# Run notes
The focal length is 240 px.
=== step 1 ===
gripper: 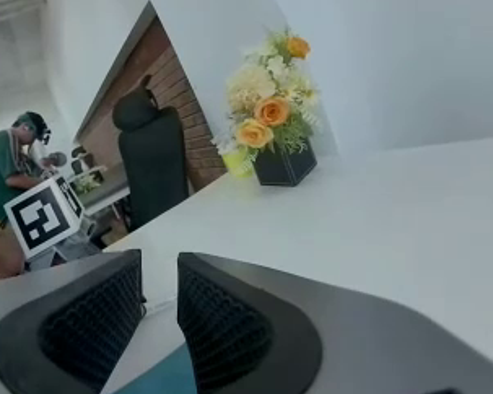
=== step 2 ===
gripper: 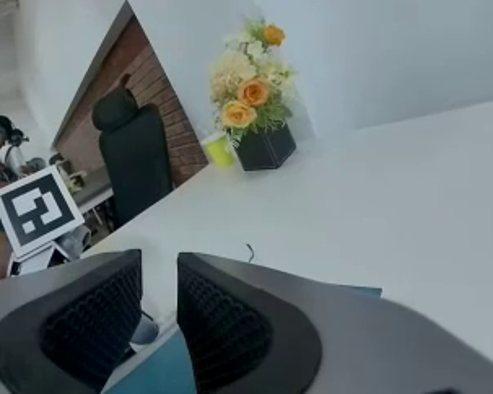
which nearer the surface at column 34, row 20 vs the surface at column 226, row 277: The surface at column 226, row 277
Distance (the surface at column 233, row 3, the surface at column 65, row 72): 166.7 centimeters
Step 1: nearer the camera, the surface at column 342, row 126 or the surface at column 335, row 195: The surface at column 335, row 195
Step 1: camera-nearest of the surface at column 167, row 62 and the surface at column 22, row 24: The surface at column 167, row 62
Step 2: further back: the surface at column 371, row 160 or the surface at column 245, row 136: The surface at column 245, row 136
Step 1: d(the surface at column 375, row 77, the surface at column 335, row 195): 34.3 centimeters
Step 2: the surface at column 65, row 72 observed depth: 134.0 centimeters
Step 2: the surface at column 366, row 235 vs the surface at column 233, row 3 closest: The surface at column 366, row 235
